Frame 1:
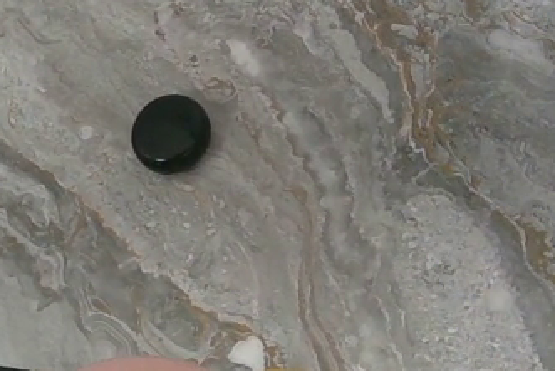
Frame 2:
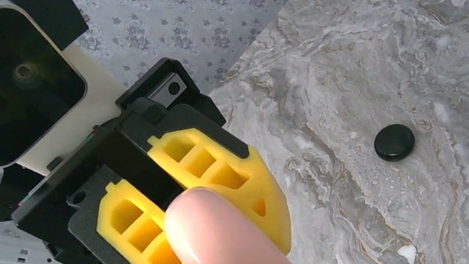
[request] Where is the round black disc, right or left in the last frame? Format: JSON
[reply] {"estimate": "right"}
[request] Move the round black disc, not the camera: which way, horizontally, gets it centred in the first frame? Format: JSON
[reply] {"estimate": "right"}
